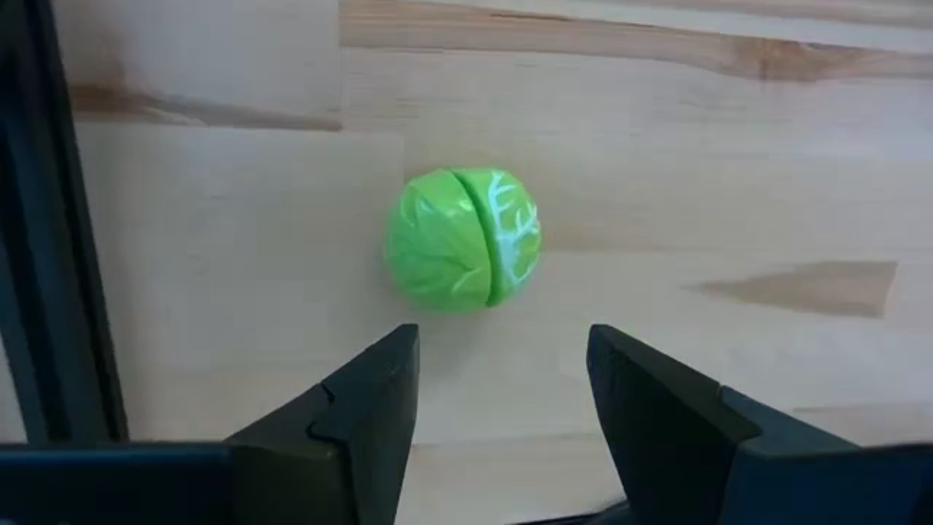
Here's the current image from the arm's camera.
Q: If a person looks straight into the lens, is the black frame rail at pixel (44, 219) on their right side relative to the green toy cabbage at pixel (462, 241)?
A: yes
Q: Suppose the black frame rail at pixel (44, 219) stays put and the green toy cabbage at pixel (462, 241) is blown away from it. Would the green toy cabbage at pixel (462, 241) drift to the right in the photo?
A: yes
